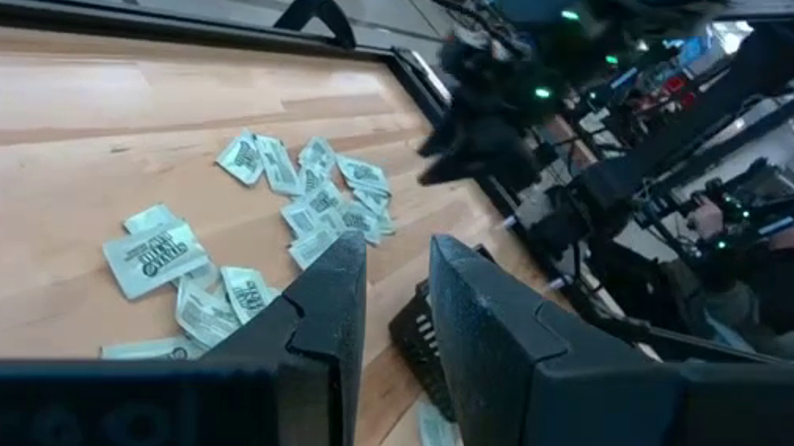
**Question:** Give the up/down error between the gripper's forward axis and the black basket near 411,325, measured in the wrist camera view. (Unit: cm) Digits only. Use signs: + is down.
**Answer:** 20

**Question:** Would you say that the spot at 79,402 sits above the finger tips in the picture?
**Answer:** no

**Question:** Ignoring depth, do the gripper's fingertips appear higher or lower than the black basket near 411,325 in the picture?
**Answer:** higher

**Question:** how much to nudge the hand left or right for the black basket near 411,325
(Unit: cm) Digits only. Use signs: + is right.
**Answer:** 3

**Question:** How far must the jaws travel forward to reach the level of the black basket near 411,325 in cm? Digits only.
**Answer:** 24

